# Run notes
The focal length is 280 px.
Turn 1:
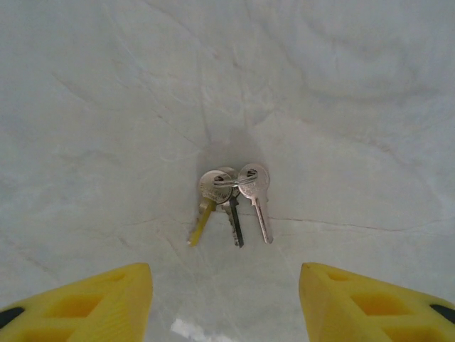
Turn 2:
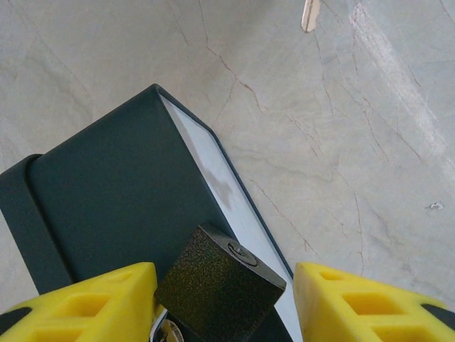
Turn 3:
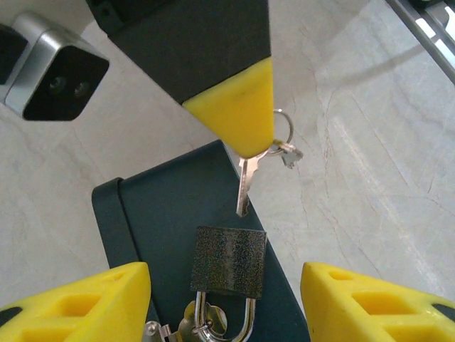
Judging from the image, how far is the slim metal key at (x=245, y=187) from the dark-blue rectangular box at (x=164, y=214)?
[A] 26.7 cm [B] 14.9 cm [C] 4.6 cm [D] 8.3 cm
C
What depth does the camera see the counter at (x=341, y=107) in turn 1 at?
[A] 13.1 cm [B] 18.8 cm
A
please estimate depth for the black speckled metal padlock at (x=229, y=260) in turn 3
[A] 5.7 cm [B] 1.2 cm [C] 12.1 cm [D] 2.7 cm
C
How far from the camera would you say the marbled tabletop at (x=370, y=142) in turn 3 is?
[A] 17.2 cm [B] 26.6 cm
B
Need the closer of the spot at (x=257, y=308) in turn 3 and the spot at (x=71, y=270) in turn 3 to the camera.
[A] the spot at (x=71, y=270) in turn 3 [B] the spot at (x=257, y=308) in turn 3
B
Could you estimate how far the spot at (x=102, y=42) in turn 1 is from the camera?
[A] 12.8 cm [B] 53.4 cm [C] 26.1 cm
A
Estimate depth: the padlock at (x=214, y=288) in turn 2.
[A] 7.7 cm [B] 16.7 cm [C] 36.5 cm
A
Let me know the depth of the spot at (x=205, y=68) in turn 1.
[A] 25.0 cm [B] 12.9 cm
B
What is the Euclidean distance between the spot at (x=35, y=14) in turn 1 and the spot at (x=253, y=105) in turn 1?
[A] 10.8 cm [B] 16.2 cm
A
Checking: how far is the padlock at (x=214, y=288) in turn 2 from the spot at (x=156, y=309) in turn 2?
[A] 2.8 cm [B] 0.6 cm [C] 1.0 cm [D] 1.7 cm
A
